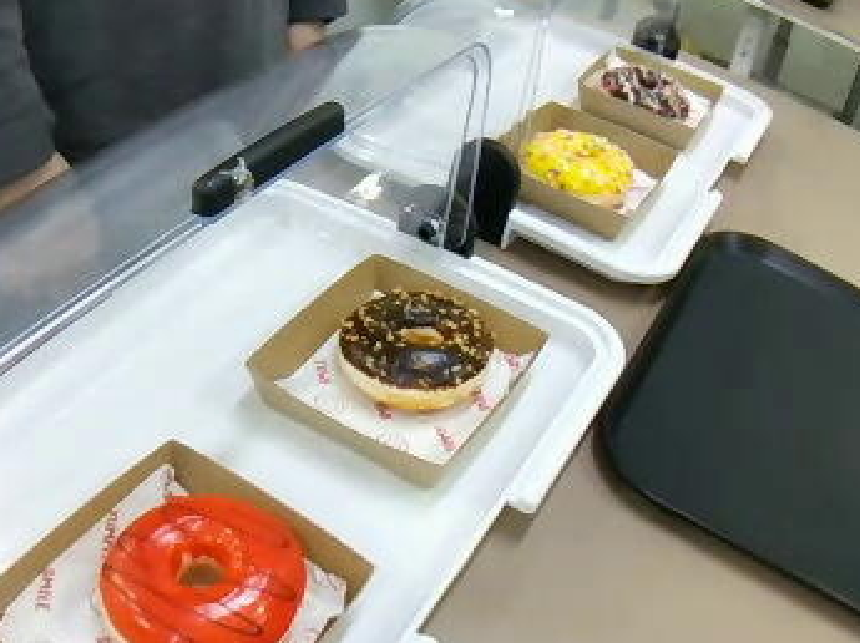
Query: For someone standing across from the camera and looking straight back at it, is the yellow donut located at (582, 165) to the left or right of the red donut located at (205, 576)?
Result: left
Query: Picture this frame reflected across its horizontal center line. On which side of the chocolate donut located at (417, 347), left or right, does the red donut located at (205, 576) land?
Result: left
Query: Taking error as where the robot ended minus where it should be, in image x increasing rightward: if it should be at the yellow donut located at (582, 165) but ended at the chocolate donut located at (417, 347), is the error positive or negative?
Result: negative
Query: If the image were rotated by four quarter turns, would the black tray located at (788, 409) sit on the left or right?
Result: right
